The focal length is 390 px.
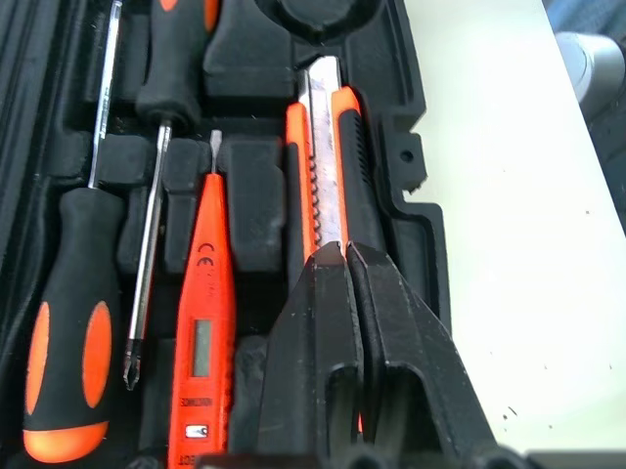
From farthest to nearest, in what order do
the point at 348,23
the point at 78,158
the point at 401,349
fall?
the point at 348,23 > the point at 78,158 > the point at 401,349

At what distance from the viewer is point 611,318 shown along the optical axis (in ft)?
0.498

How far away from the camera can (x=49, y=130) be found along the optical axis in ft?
0.444

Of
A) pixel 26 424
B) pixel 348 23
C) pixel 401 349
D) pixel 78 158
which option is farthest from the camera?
pixel 348 23

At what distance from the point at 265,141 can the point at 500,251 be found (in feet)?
0.340

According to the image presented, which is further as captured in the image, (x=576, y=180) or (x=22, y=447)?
(x=576, y=180)

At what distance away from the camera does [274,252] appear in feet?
0.425

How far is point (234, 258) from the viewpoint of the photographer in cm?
12.9

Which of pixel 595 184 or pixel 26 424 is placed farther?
pixel 595 184

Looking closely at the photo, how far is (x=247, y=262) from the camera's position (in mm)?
128

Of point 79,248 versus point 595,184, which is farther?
point 595,184

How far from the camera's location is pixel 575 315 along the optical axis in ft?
0.496

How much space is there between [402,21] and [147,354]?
15.7 centimetres

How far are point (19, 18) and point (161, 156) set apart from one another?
0.080 metres

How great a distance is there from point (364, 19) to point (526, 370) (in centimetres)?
15.7

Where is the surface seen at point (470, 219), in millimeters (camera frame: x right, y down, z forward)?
(66, -7, 161)

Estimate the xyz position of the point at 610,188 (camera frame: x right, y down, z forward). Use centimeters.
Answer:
(13.3, -2.1, 17.1)

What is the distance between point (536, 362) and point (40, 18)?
22.9cm

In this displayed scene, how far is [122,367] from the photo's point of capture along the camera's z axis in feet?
0.391

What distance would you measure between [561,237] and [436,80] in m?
0.090

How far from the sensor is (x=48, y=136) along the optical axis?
0.135 m

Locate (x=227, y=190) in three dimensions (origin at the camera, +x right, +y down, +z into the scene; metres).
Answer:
(-0.030, -0.016, 0.135)

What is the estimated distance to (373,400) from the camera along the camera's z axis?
62mm
